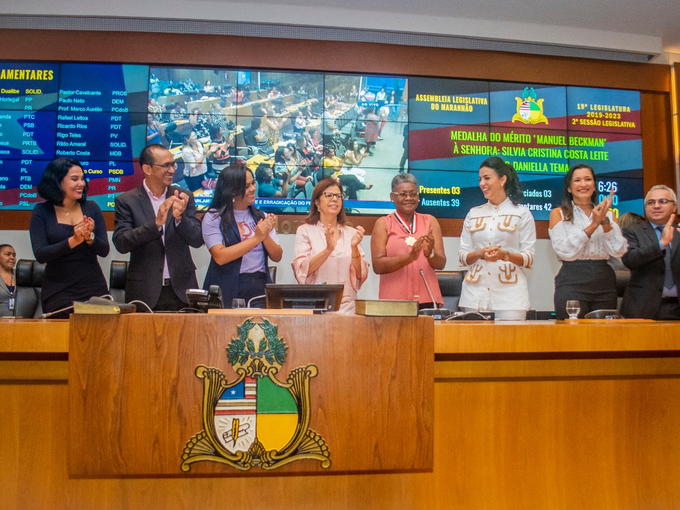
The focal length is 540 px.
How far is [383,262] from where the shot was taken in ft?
9.35

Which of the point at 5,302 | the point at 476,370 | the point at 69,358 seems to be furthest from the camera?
the point at 5,302

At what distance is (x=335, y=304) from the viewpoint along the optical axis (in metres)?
1.74

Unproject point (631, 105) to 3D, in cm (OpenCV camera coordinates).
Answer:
(281, -144, 509)

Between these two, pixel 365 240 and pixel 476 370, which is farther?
pixel 365 240

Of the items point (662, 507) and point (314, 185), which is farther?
point (314, 185)

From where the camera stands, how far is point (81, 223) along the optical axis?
2.45m

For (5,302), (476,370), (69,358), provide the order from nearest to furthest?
(69,358)
(476,370)
(5,302)

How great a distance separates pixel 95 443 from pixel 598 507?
4.38ft

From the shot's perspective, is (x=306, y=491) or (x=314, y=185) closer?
(x=306, y=491)

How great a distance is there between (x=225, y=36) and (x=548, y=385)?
4.18 meters

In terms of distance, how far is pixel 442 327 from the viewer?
144 cm

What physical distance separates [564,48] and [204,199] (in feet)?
12.0

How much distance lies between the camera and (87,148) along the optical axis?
452cm

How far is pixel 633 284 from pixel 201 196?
332cm

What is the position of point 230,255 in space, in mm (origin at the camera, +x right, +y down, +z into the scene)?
(-539, 0, 2656)

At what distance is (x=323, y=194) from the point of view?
2.87m

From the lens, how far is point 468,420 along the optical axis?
4.82 ft

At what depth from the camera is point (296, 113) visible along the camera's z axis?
15.2 feet

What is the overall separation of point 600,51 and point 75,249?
4.96m

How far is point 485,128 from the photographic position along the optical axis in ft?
16.0

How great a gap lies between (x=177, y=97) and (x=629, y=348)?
4101 mm

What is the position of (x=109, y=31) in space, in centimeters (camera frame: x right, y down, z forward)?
(-195, -190, 461)
